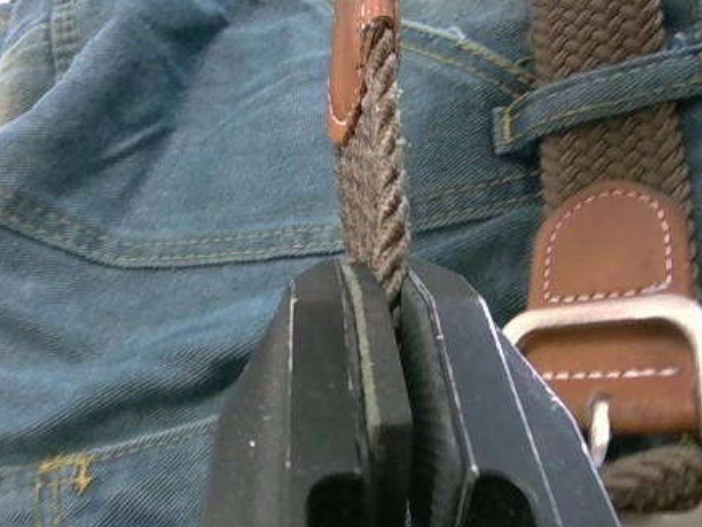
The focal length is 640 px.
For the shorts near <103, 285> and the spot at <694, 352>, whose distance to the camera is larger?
Comparing the shorts near <103, 285> with the spot at <694, 352>, the object at greater depth is the shorts near <103, 285>.

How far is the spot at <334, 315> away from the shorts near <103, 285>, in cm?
The segment joining the spot at <334, 315> and the shorts near <103, 285> has a length of 9.3 cm.

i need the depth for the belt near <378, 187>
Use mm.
The belt near <378, 187> appears at a camera distance of 83 mm.

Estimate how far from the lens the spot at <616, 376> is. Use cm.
The spot at <616, 376> is at a depth of 10.3 cm.

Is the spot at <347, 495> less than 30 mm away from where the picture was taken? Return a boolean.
False

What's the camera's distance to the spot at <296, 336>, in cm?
The spot at <296, 336> is at a depth of 6.7 cm.

